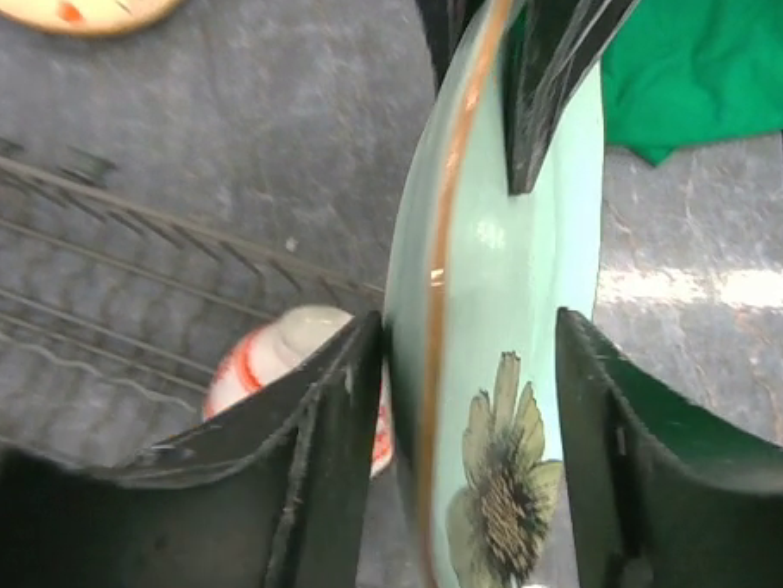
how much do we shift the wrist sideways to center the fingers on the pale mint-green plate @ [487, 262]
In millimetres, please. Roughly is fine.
4 millimeters right.
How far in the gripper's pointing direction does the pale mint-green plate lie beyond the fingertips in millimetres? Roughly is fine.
11 millimeters.
